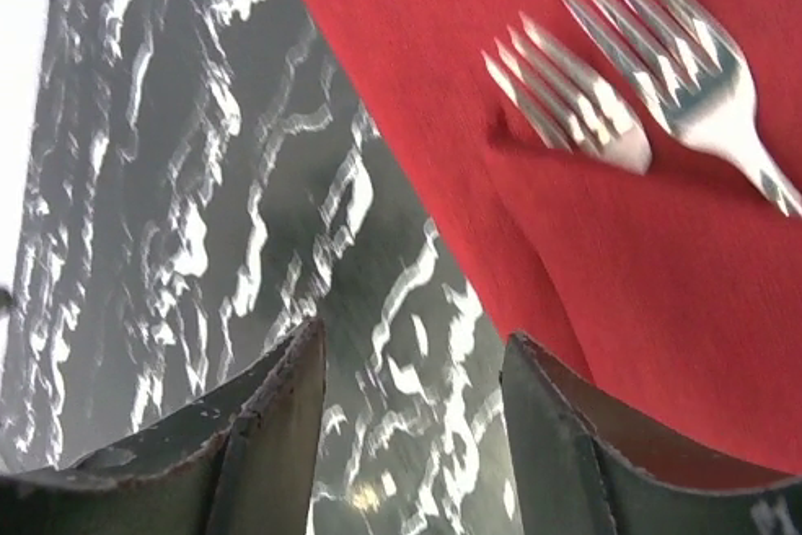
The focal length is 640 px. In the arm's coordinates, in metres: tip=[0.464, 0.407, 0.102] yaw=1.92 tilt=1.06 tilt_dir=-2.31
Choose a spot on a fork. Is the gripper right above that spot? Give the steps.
Fork: pixel (688, 72)
Spot straight below the gripper: (554, 321)
Offset right in the picture ≈ 0.042 m
Offset up in the picture ≈ 0.073 m
Picture right, in the arm's axes = (cos(yaw), sin(yaw)) = (cos(1.92), sin(1.92)) = (-0.342, 0.940)
Picture up, in the arm's axes = (-sin(yaw), cos(yaw)) = (-0.940, -0.342)
Move = offset right * picture right + offset up * picture up = 0.042 * (-0.342, 0.940) + 0.073 * (-0.940, -0.342) = (-0.083, 0.015) m
Target = tip + move = (0.464, 0.407) + (-0.083, 0.015) = (0.381, 0.422) m
Length of the move = sqrt((-0.083)^2 + 0.015^2) = 0.084 m
Lined up (within 0.02 m)? 0.084 >= 0.02, so no
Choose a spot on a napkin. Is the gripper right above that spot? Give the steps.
Napkin: pixel (768, 333)
Spot straight below the gripper: (554, 321)
Offset right in the picture ≈ 0.061 m
Offset up in the picture ≈ -0.001 m
Picture right, in the arm's axes = (cos(yaw), sin(yaw)) = (cos(1.92), sin(1.92)) = (-0.342, 0.940)
Picture up, in the arm's axes = (-sin(yaw), cos(yaw)) = (-0.940, -0.342)
Move = offset right * picture right + offset up * picture up = 0.061 * (-0.342, 0.940) + (-0.001) * (-0.940, -0.342) = (-0.020, 0.058) m
Target = tip + move = (0.464, 0.407) + (-0.020, 0.058) = (0.444, 0.465) m
Length of the move = sqrt((-0.020)^2 + 0.058^2) = 0.061 m
Lined up (within 0.02 m)? 0.061 >= 0.02, so no
